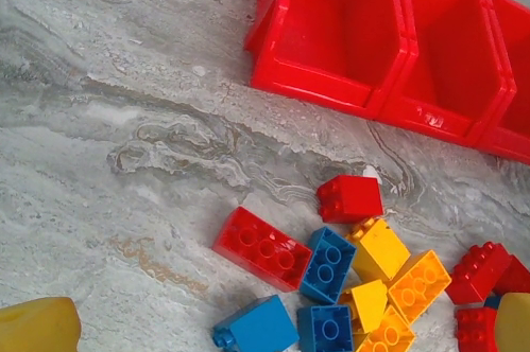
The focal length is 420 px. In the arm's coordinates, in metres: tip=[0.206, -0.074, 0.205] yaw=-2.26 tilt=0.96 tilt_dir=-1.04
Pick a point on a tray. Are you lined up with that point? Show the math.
Tray: pixel (306, 83)
Going straight down, the gripper lands at: (144, 341)
Error right in the picture ≈ 0.096 m
Error up in the picture ≈ 0.196 m
Picture right, in the arm's axes = (cos(yaw), sin(yaw)) = (cos(-2.26), sin(-2.26)) = (-0.636, -0.772)
Picture up, in the arm's axes = (-sin(yaw), cos(yaw)) = (0.772, -0.636)
Move = error right × picture right + error up × picture up = 0.096 × (-0.636, -0.772) + 0.196 × (0.772, -0.636) = (0.090, -0.199) m
Goal = tip + move = (0.206, -0.074) + (0.090, -0.199) = (0.296, -0.273) m
Length of the move = √(0.090² + (-0.199)²) = 0.218 m
Lined up (within 0.02 m)? 0.218 ≥ 0.02, so no
